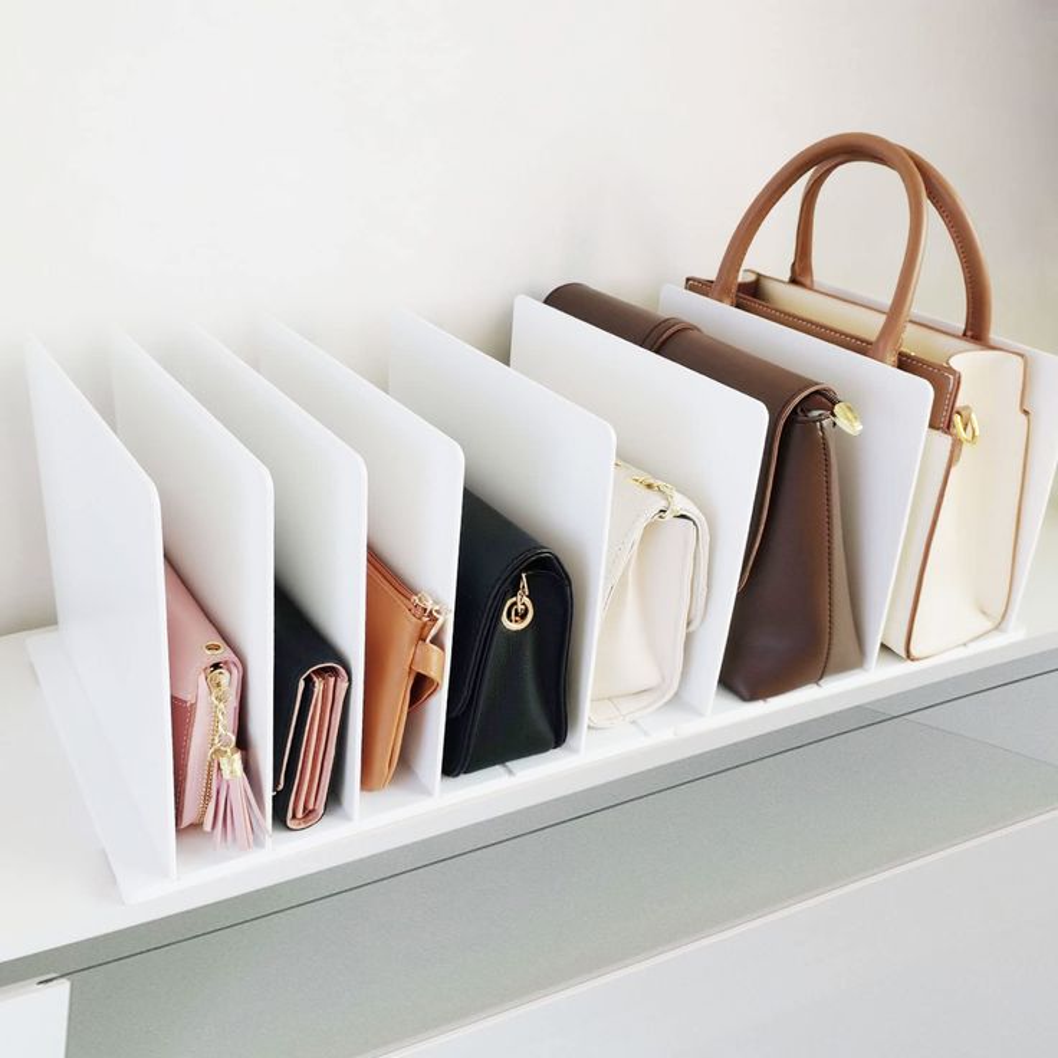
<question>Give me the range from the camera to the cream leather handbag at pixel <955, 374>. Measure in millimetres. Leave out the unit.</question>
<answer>1121</answer>
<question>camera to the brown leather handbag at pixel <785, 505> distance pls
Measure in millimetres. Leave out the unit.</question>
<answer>1097</answer>
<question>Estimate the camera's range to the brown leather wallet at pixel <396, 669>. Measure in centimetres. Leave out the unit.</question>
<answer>99.4</answer>
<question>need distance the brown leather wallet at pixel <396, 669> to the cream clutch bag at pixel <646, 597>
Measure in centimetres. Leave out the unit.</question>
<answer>17.4</answer>
